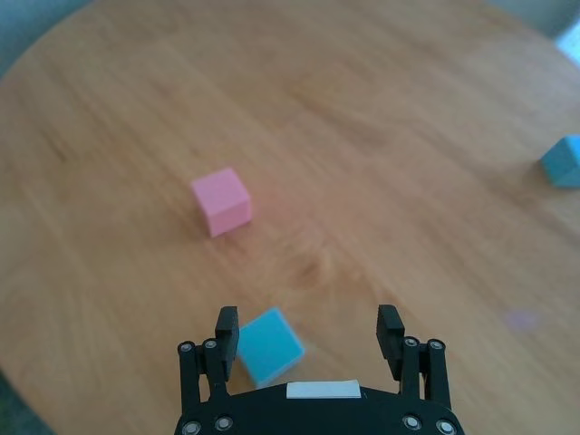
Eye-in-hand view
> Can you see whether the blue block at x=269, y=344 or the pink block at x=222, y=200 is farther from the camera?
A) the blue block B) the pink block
B
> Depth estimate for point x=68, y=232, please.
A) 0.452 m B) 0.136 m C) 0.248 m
C
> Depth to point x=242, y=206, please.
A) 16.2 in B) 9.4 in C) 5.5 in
B
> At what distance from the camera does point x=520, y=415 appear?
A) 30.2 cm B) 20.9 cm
B
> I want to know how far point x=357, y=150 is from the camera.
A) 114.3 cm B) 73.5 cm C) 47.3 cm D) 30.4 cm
D
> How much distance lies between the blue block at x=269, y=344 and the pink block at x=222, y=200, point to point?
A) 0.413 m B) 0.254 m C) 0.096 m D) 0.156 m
C
